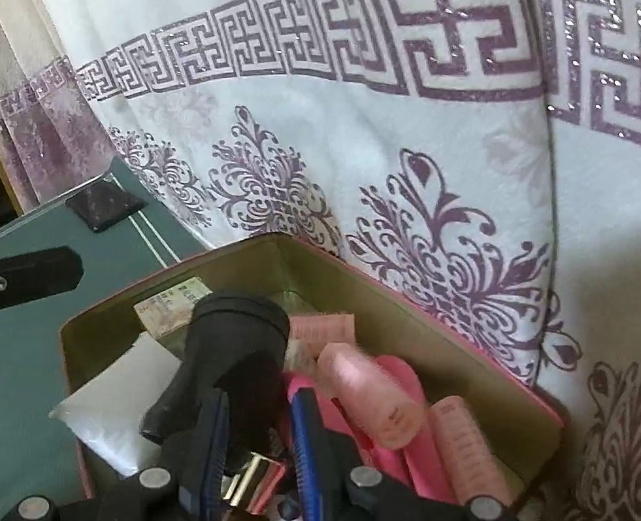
- In terms of distance from the camera, does the surface at (x=170, y=23) exceed the surface at (x=112, y=54)?
- no
- How much further from the camera does the surface at (x=219, y=265) appear to be than the surface at (x=525, y=131) (meters)? Roughly is fine.
- 0.19 metres
- How far from the surface at (x=117, y=169) is the surface at (x=344, y=497) (meters)? Roughly is fine.
- 0.66 metres
- I'm checking: the surface at (x=97, y=40) further than 0.2 metres from the camera?
- yes
- Relative to the camera, is the surface at (x=117, y=169) nearer than the surface at (x=344, y=497)?
- no
